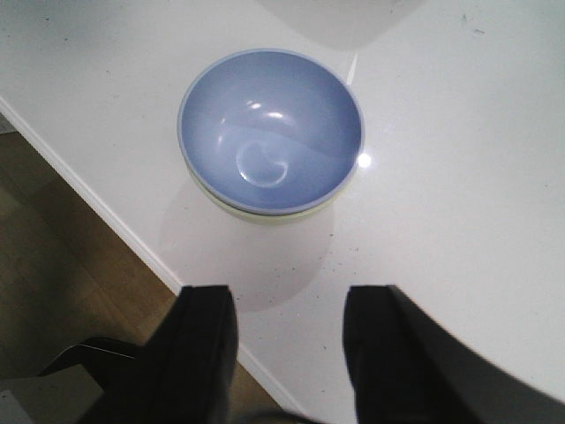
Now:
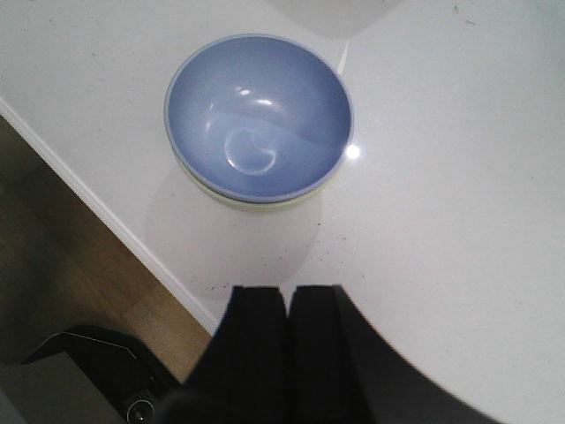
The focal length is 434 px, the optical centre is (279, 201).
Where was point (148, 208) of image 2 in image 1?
[162, 222]
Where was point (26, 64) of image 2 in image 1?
[43, 82]
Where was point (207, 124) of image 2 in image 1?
[220, 137]
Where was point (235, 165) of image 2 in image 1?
[247, 178]
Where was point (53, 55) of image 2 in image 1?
[69, 73]
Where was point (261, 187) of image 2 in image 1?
[273, 199]
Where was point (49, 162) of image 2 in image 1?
[66, 178]
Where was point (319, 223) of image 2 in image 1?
[331, 234]
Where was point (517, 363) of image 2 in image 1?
[535, 374]
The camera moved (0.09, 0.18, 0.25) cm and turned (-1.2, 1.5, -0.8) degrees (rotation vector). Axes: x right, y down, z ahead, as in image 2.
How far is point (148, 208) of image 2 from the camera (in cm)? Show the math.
Match in image 1: (162, 222)
Lens distortion: small
Corrected for the turn = (162, 222) rotated by (1.2, -1.5, 0.8) degrees = (150, 211)
Shift in y = 211 - 208 = 3 px, too small to triangulate
Depth ≈ 35.4 cm
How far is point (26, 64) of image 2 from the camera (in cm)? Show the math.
Match in image 1: (43, 82)
Lens distortion: small
Corrected for the turn = (43, 82) rotated by (1.2, -1.5, 0.8) degrees = (28, 67)
Shift in y = 67 - 64 = 3 px, too small to triangulate
Depth ≈ 40.5 cm
